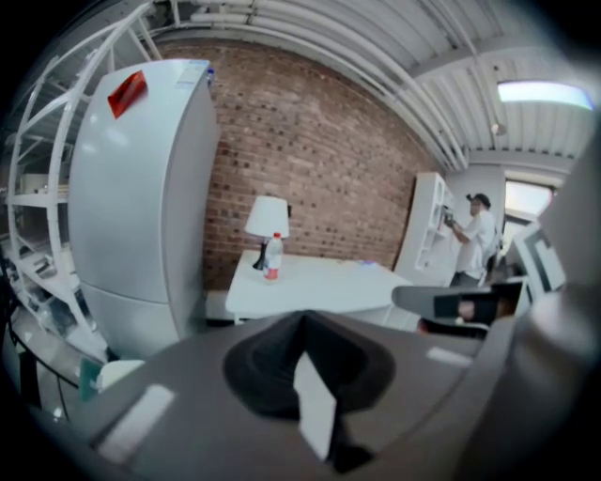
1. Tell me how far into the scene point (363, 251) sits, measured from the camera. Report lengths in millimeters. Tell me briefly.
The distance from the camera to point (363, 251) is 1359 millimeters.
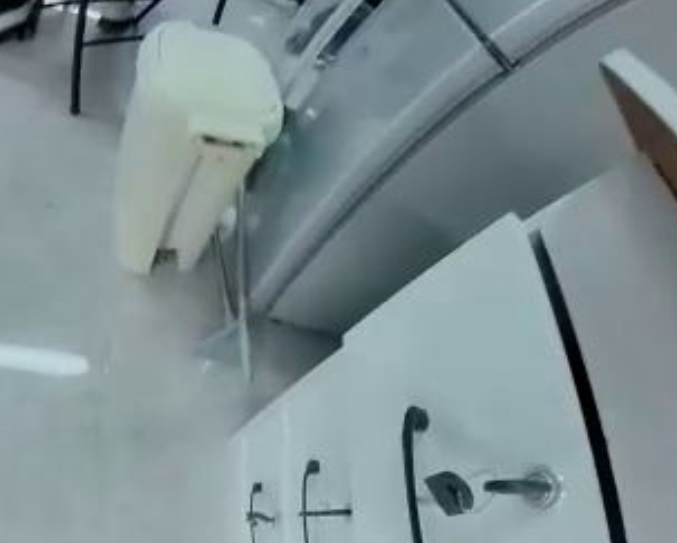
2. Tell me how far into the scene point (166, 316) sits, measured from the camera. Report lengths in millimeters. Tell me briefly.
The distance from the camera to point (166, 316) is 708 millimeters.
